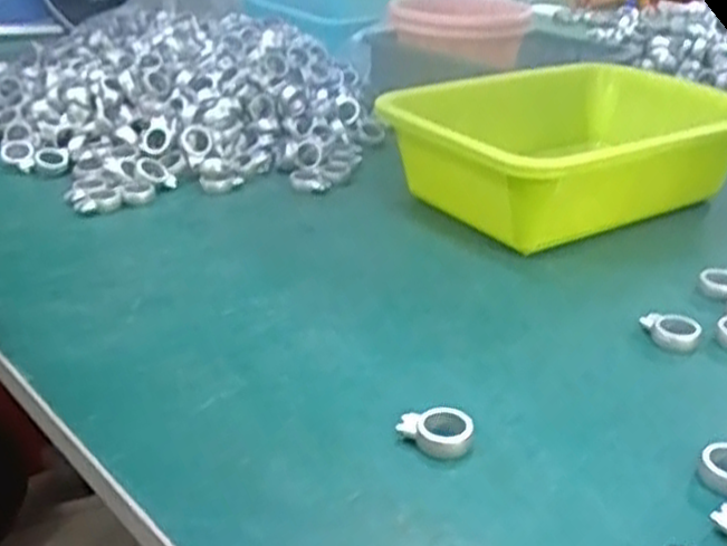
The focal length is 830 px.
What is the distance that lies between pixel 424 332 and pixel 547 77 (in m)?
0.334

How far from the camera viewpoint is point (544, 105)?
2.369 feet

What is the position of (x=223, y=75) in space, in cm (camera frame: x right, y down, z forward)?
(-12.5, -17.8, 75.5)

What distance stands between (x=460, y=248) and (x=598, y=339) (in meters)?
0.144

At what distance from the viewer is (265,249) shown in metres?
0.574

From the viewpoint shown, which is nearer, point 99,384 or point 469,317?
point 99,384

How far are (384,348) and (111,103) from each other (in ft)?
1.281

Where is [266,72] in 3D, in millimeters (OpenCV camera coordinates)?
(-91, -188, 783)

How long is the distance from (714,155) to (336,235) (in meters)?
0.282

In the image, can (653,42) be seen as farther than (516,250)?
Yes

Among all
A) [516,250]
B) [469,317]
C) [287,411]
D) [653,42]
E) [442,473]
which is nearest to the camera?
[442,473]

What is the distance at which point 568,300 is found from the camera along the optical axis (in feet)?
1.673

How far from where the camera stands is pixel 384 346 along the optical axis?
0.455 m

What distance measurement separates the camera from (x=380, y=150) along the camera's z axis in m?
0.758

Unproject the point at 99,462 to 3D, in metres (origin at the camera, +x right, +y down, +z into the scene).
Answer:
(-0.114, 0.082, 0.363)

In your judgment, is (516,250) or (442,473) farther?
(516,250)

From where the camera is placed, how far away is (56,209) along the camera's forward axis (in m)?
0.624

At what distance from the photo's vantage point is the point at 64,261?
0.544 m

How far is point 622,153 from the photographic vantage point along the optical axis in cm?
53.4

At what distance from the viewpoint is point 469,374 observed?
43.3 cm

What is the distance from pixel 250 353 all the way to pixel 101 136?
1.094 feet

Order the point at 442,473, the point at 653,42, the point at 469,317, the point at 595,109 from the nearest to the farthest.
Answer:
the point at 442,473 < the point at 469,317 < the point at 595,109 < the point at 653,42

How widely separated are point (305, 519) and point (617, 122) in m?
0.536
